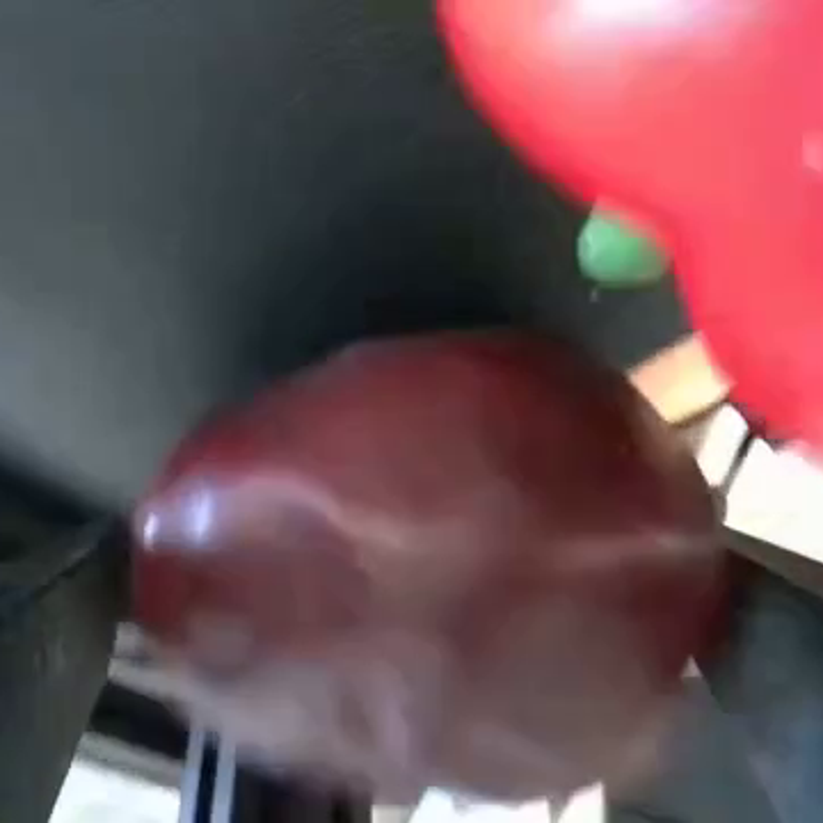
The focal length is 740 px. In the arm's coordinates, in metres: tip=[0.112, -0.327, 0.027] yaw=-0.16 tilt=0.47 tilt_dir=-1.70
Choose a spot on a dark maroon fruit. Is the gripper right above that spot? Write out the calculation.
Dark maroon fruit: at (430, 561)
Where the gripper would land: (401, 546)
Gap right in the picture: about 0.000 m
Gap up in the picture: about 0.024 m, ignoring height (the point only appears below the landing spot because of the viewpoint)
Picture right, in the arm's axes = (cos(yaw), sin(yaw)) = (cos(-0.16), sin(-0.16)) = (0.987, -0.159)
Picture up, in the arm's axes = (-sin(yaw), cos(yaw)) = (0.159, 0.987)
Move = gap right * picture right + gap up * picture up = 0.000 * (0.987, -0.159) + 0.024 * (0.159, 0.987) = (0.004, 0.024) m
Target = tip + move = (0.112, -0.327) + (0.004, 0.024) = (0.116, -0.303) m
Distance to move = sqrt(0.004^2 + 0.024^2) = 0.024 m
Lined up (within 0.02 m)? 0.024 >= 0.02, so no
